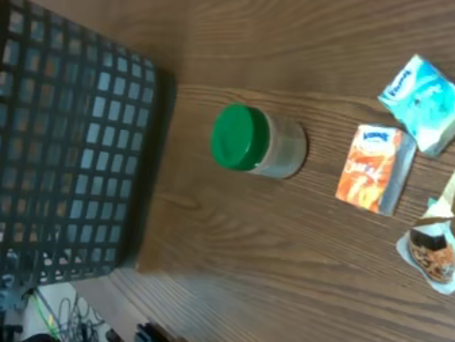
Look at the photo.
[INFO] the green-lidded container at pixel column 258, row 141 maximum length: 3.9 inches
[INFO] object width the green-lidded container at pixel column 258, row 141: 2.3 inches
[INFO] estimated depth of the green-lidded container at pixel column 258, row 141: 16.7 inches
